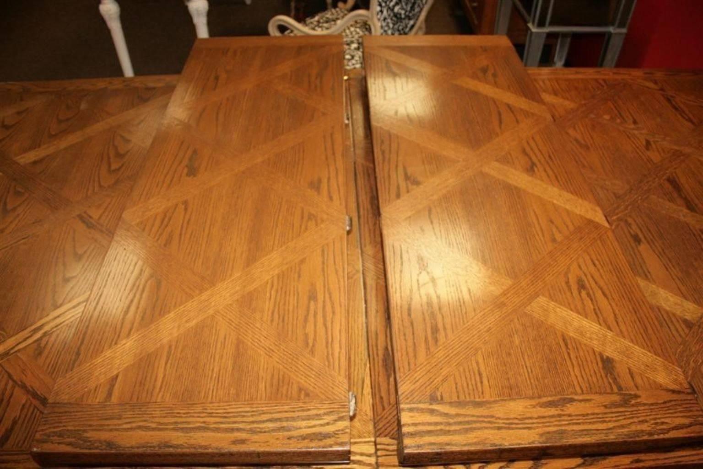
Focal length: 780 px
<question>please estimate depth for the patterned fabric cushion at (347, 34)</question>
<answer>3719 mm</answer>
